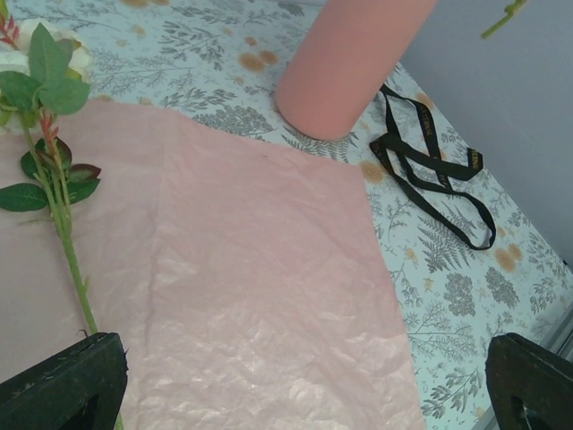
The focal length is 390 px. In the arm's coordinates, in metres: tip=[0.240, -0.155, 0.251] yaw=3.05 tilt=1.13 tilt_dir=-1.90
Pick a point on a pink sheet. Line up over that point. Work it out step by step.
Pink sheet: at (243, 296)
Spot straight below the gripper: below the picture
Gap right in the picture ≈ 0.051 m
Gap up in the picture ≈ 0.128 m
Picture right, in the arm's axes = (cos(yaw), sin(yaw)) = (cos(3.05), sin(3.05)) = (-0.996, 0.091)
Picture up, in the arm's axes = (-sin(yaw), cos(yaw)) = (-0.091, -0.996)
Move = gap right · picture right + gap up · picture up = 0.051 · (-0.996, 0.091) + 0.128 · (-0.091, -0.996) = (-0.062, -0.123) m
Goal = tip + move = (0.240, -0.155) + (-0.062, -0.123) = (0.178, -0.278) m
Distance to move = √((-0.062)² + (-0.123)²) = 0.138 m
Lined up to begin with (within 0.02 m)? 0.138 ≥ 0.02, so no
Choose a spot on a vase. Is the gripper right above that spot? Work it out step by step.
Vase: at (363, 31)
Spot straight below the gripper: below the picture
Gap right in the picture ≈ 0.108 m
Gap up in the picture ≈ 0.376 m
Picture right, in the arm's axes = (cos(yaw), sin(yaw)) = (cos(3.05), sin(3.05)) = (-0.996, 0.091)
Picture up, in the arm's axes = (-sin(yaw), cos(yaw)) = (-0.091, -0.996)
Move = gap right · picture right + gap up · picture up = 0.108 · (-0.996, 0.091) + 0.376 · (-0.091, -0.996) = (-0.142, -0.365) m
Goal = tip + move = (0.240, -0.155) + (-0.142, -0.365) = (0.098, -0.520) m
Distance to move = √((-0.142)² + (-0.365)²) = 0.392 m
Lined up (within 0.02 m)? 0.392 ≥ 0.02, so no
